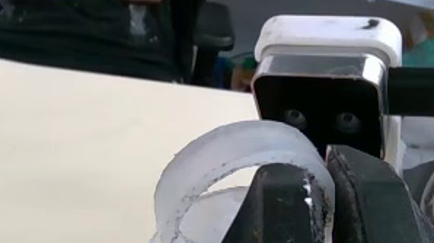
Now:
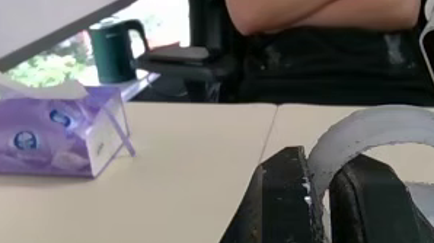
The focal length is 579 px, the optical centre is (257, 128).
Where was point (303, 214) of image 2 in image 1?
on the gripper
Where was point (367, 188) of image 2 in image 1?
on the gripper
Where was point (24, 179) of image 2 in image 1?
out of view
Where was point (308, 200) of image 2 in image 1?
on the gripper
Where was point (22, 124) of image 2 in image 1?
out of view
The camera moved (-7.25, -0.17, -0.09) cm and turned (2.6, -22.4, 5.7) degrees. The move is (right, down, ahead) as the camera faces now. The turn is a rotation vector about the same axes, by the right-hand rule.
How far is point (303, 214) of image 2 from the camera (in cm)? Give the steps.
Match in image 1: it moves with the camera, so can't triangulate
Depth by eye ≈ 7.6 cm
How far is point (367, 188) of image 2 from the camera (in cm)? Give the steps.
Match in image 1: it moves with the camera, so can't triangulate
Depth by eye ≈ 8.1 cm
